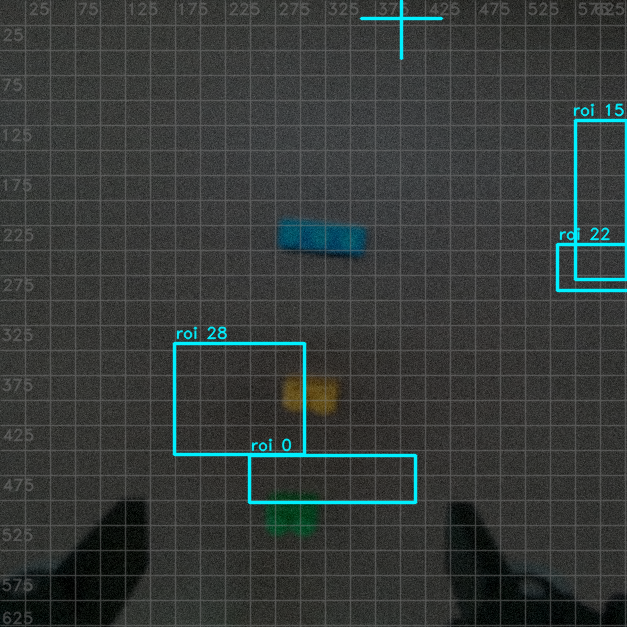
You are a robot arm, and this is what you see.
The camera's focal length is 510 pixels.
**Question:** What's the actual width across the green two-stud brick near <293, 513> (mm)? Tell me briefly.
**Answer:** Probably around 64 millimeters.

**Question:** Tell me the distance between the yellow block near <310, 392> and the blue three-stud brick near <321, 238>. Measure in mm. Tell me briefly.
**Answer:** Best guess: 179 millimeters.

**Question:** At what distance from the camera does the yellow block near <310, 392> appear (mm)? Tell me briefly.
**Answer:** 592 millimeters.

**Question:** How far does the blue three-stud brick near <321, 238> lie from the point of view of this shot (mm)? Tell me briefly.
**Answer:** 550 millimeters or so.

